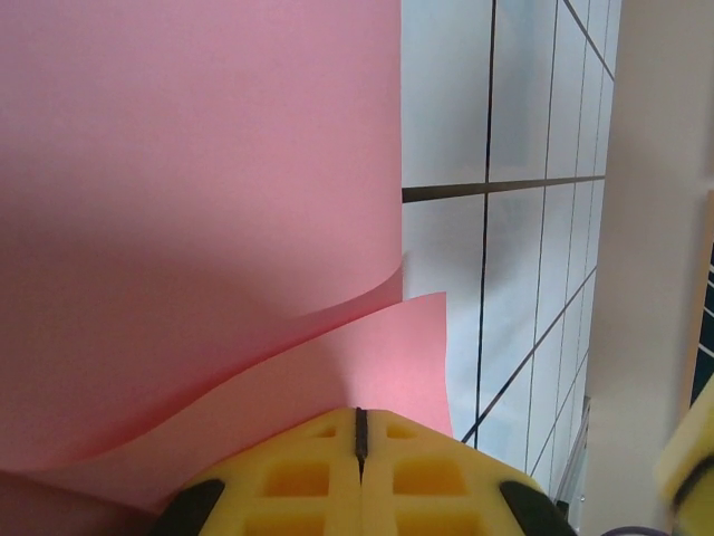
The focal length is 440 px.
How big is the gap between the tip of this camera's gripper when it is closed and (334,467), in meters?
0.026

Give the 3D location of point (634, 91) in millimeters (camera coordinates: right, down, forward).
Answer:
(318, -204, 497)

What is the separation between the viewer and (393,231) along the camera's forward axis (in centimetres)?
11.4

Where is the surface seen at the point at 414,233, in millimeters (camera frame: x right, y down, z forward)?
(17, -10, 124)

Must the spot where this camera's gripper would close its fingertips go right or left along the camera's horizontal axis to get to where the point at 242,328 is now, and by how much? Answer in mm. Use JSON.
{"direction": "left", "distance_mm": 21}

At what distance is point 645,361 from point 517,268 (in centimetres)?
45.8

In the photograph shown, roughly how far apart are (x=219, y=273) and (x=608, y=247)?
58.2cm

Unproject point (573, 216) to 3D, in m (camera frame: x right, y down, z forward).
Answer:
(0.171, -0.042, 0.342)

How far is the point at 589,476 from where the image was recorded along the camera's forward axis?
620 mm

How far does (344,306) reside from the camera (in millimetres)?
100

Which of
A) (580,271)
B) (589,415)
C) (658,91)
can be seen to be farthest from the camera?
(589,415)

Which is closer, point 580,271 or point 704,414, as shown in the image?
point 704,414

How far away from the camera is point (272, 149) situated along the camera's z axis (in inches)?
3.02

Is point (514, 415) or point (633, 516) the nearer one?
point (514, 415)

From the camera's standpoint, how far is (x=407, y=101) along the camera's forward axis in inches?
4.45

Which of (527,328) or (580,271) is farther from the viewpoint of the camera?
(580,271)

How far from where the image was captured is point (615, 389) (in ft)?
1.902

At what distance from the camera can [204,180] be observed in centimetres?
6.6

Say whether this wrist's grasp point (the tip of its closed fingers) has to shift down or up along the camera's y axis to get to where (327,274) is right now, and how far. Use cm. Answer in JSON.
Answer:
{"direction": "up", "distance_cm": 3.3}

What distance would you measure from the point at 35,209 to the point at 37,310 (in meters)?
0.012

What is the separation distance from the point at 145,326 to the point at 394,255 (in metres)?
0.069

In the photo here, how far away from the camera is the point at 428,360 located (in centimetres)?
13.6

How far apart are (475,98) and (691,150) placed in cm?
48.1

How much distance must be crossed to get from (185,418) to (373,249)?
0.188 ft

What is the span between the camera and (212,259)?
69 mm

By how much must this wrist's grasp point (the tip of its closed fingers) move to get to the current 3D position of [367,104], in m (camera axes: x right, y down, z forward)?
(0.001, -0.071, 0.005)

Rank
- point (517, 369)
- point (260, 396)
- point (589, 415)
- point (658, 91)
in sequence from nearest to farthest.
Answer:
point (260, 396), point (517, 369), point (658, 91), point (589, 415)
